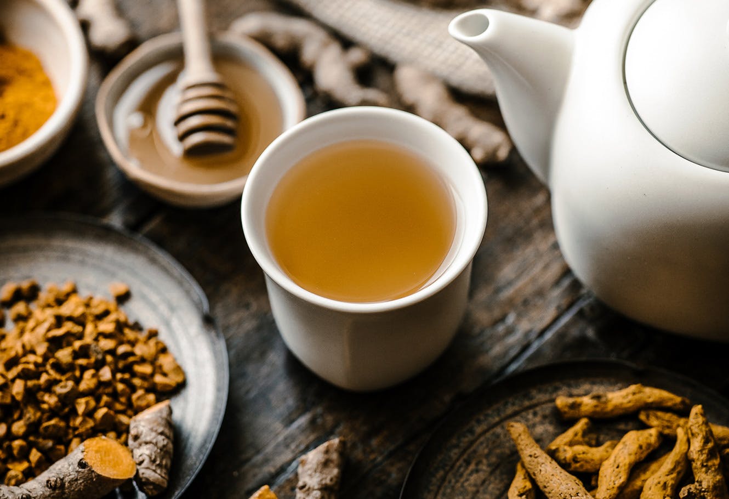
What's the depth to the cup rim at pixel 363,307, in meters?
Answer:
0.336
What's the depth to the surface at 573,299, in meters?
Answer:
0.429
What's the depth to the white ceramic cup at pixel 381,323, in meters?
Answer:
0.346
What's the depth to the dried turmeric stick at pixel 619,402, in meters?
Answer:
0.385
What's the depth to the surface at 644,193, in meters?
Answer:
0.342
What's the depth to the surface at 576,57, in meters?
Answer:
0.362
